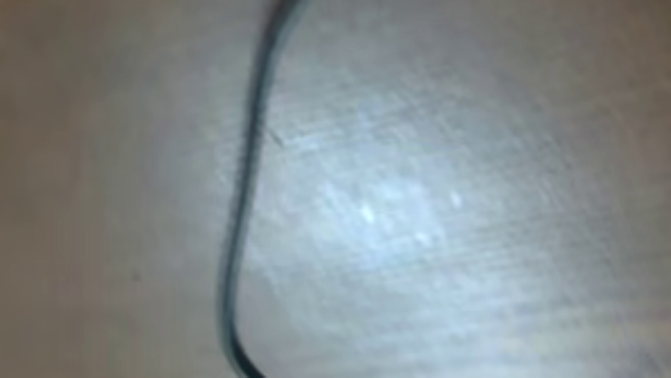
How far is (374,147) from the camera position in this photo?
22.6cm

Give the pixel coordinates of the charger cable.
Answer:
[255,133]

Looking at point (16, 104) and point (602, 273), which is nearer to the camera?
point (16, 104)

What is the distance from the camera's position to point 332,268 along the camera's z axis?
250mm

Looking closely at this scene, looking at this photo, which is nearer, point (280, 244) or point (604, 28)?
point (604, 28)

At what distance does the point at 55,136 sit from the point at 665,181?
19.1 cm

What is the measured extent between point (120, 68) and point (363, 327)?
121 millimetres

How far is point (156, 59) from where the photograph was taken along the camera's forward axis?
0.215m

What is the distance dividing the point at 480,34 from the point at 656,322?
12.1 centimetres

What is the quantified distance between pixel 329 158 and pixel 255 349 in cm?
8.3

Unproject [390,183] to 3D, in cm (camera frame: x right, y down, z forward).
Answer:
(1.7, -0.2, 23.3)

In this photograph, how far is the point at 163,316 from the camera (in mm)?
264

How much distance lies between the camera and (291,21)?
0.680 feet

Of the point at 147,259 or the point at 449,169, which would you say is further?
the point at 147,259

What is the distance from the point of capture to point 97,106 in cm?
22.4

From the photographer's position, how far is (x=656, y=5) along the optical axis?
0.200 m

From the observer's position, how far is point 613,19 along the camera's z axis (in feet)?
0.665

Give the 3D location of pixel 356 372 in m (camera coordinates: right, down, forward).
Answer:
(0.007, 0.065, 0.272)
